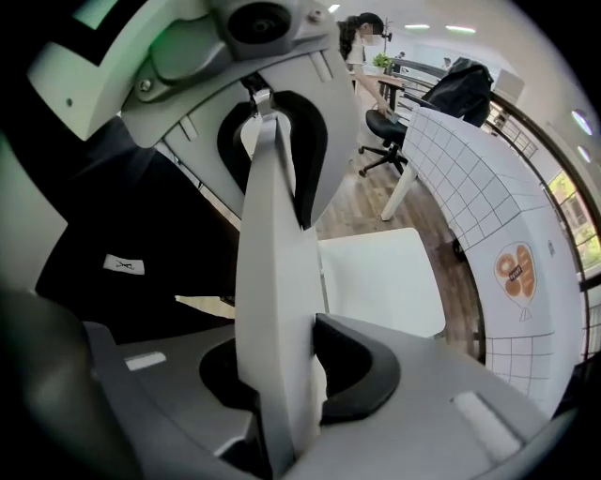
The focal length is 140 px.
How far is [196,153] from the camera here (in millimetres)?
65

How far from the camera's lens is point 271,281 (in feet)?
0.183

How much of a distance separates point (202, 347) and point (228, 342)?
1.3cm

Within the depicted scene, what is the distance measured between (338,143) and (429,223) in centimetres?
160.2

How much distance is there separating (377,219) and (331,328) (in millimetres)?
1288

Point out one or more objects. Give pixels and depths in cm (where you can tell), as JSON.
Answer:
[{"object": "table", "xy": [497, 217]}, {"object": "backrest", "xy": [272, 281], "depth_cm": 5.6}, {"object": "seat", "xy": [381, 281]}]

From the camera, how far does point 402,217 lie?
114.8 cm

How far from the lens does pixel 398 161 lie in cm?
122.6

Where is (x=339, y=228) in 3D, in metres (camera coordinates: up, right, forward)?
(0.115, 0.324, 1.161)

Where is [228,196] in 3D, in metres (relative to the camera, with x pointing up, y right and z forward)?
(0.033, -0.051, 0.092)

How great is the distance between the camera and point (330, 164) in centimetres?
8.5

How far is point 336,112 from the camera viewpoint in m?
0.060

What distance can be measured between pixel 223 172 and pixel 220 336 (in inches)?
3.74

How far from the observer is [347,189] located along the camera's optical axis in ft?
4.298

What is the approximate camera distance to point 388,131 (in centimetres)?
95.9
